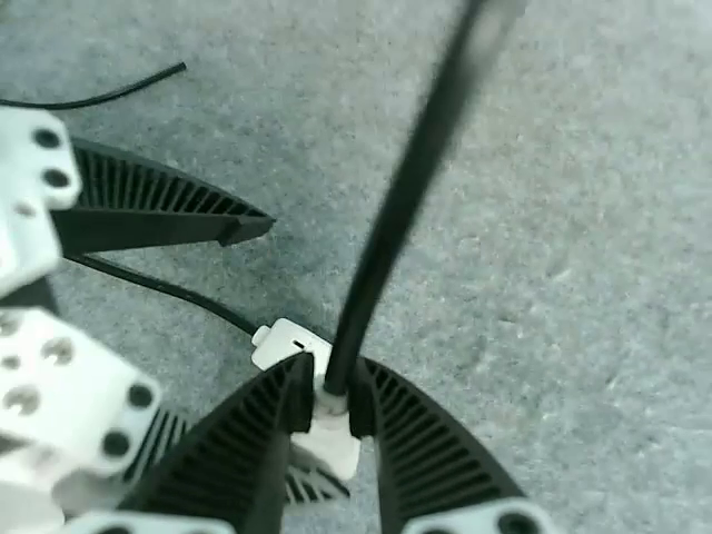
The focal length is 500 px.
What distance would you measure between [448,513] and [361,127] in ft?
0.886

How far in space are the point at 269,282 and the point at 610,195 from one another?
20.6 centimetres

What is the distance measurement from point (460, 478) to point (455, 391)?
7.04 inches

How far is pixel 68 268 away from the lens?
28.3 centimetres

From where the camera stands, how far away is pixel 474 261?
0.285 m

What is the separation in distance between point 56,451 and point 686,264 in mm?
308

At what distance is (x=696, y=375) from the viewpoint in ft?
0.866

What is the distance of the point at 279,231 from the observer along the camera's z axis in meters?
0.290

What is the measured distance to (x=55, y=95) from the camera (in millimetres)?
326

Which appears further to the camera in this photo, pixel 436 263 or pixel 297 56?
pixel 297 56

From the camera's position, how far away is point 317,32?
1.128 ft

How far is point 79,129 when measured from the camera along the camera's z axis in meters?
0.316

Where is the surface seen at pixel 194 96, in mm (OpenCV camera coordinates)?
(-113, -110, 325)

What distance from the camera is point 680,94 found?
0.325 metres

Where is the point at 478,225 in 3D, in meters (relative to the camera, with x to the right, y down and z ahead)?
(0.064, -0.025, 0.293)

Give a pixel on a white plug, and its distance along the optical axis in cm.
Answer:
(329, 437), 12.8 cm

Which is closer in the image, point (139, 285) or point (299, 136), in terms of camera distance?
point (139, 285)

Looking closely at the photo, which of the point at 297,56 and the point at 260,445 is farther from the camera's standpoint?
the point at 297,56
